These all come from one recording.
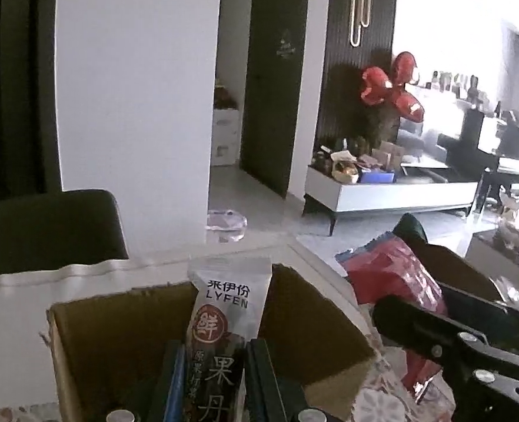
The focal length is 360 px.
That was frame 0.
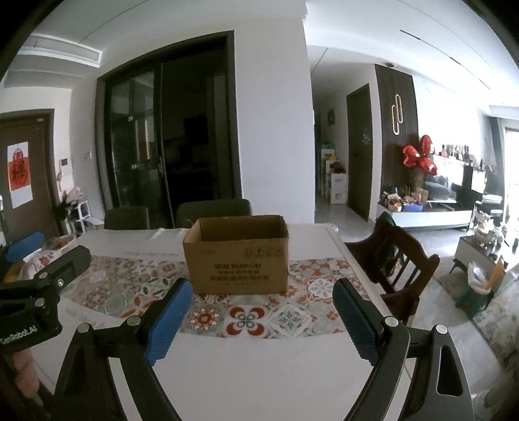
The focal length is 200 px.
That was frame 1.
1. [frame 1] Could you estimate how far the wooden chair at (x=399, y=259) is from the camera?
0.583 meters
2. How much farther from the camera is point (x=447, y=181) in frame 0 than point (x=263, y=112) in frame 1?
1.633 meters
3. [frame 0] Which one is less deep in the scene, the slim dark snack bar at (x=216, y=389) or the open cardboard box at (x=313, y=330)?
The slim dark snack bar
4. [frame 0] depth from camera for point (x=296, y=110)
2.798 meters
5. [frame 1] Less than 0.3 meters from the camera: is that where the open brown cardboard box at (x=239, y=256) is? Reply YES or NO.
NO
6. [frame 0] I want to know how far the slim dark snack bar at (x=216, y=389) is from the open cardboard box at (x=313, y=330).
0.240 meters
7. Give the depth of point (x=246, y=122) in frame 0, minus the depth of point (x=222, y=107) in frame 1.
2.027 meters
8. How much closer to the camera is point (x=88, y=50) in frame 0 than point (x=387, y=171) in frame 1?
1.131 meters
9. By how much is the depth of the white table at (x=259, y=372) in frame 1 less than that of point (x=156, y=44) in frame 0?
0.911 meters
